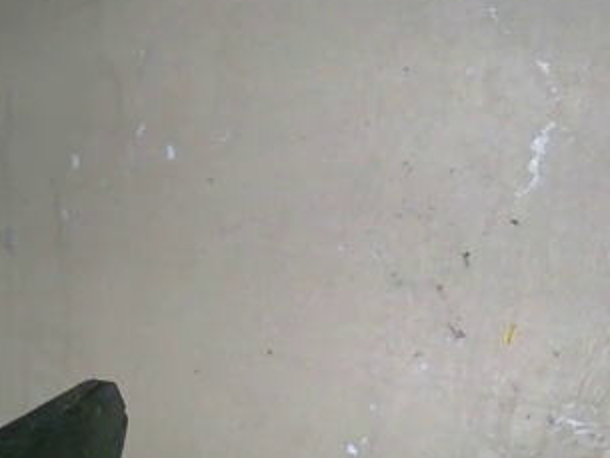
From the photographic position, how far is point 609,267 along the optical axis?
300mm

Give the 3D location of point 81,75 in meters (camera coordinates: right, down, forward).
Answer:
(-0.112, -0.077, 0.455)

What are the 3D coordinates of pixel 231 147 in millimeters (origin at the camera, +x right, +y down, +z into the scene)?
(-33, -36, 401)

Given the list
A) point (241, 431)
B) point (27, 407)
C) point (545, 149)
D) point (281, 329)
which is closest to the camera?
point (545, 149)

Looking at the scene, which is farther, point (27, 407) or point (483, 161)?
point (27, 407)

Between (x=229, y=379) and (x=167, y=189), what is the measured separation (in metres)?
0.098

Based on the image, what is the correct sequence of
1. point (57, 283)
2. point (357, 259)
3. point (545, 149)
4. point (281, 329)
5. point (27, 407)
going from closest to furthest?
1. point (545, 149)
2. point (357, 259)
3. point (281, 329)
4. point (57, 283)
5. point (27, 407)

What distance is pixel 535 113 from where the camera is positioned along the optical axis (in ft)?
1.014

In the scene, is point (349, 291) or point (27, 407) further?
point (27, 407)

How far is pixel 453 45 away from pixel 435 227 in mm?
70

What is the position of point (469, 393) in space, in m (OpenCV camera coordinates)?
(0.067, 0.067, 0.345)

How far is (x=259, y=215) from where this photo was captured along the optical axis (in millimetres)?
398

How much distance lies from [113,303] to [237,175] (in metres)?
0.120

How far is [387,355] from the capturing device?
1.203 feet

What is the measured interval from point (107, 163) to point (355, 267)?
0.515ft

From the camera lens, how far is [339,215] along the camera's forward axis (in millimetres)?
370

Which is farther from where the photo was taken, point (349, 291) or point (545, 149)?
point (349, 291)

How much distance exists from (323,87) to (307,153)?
1.15 inches

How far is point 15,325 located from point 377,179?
28.0 centimetres

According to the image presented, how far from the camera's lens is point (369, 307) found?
1.209ft

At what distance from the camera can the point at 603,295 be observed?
0.303 m

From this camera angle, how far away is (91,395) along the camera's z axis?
0.456 feet

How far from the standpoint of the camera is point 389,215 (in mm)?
354
